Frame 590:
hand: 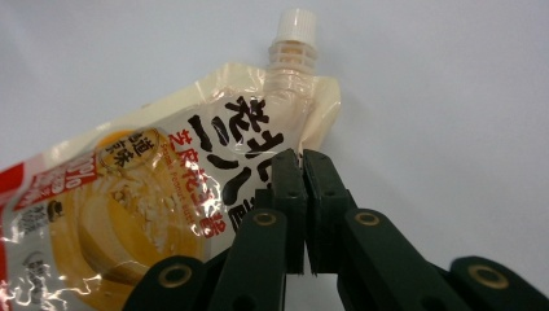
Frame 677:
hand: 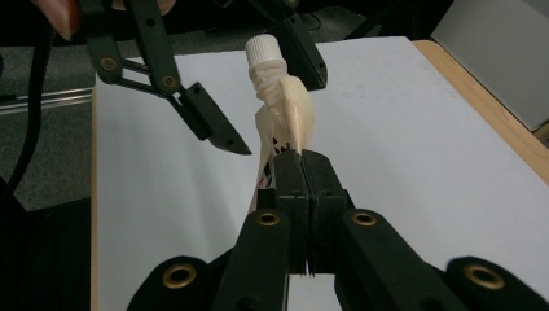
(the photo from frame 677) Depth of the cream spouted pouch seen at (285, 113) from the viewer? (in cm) ~10.3cm
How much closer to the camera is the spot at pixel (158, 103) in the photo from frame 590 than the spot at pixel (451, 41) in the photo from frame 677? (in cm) 131.3cm
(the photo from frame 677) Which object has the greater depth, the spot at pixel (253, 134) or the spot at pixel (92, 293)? the spot at pixel (253, 134)
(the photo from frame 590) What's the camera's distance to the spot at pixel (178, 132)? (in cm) ~11.9cm
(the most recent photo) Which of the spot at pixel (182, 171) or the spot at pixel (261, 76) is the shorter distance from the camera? the spot at pixel (261, 76)
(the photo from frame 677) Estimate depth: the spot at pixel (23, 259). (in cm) ~29.3cm
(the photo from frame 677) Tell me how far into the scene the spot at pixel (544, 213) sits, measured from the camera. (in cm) ~31.8cm
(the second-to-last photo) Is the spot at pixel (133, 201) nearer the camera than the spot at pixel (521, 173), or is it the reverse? the spot at pixel (133, 201)
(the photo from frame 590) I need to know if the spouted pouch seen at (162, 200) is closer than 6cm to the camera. no
